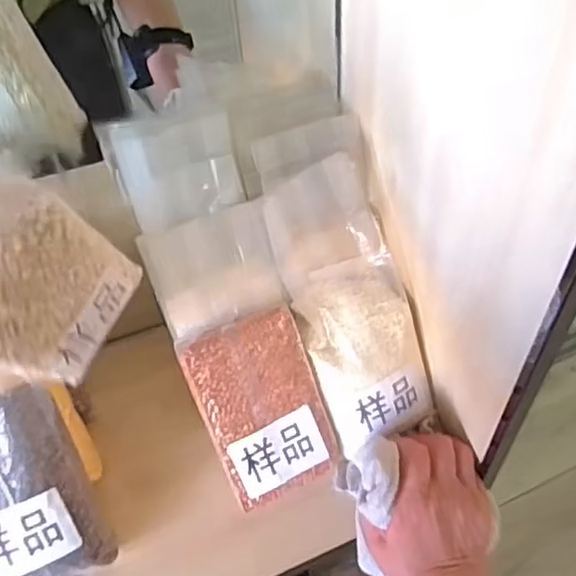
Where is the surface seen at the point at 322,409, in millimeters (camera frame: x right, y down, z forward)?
(29, 99, 518)

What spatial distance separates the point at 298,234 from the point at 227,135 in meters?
0.109

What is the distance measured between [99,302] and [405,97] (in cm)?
24.0

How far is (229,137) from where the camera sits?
53.7 cm

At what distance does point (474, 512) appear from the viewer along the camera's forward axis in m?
0.480

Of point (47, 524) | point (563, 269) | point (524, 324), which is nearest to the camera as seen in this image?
point (563, 269)

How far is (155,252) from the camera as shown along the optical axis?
0.526 metres

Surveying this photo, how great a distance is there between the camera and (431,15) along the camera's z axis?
1.210 feet

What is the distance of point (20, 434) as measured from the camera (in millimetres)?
461

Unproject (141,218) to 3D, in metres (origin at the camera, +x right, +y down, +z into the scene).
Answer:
(-0.114, -0.055, 0.525)

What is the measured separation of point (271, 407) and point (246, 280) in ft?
0.333

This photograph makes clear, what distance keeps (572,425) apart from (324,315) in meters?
0.934

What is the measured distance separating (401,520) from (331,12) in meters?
0.390

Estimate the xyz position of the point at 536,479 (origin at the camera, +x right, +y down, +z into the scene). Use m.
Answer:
(0.489, 0.378, 1.213)

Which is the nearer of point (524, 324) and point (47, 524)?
point (524, 324)

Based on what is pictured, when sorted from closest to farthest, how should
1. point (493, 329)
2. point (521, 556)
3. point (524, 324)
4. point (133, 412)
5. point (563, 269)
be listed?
point (563, 269) < point (524, 324) < point (493, 329) < point (133, 412) < point (521, 556)

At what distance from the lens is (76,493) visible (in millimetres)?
482

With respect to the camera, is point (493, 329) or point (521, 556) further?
point (521, 556)

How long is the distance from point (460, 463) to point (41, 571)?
0.320 meters

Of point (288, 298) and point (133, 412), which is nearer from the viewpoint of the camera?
point (288, 298)

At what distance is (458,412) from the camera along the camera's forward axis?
20.15 inches

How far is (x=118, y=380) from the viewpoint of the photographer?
2.035ft

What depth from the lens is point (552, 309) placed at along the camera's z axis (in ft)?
1.114
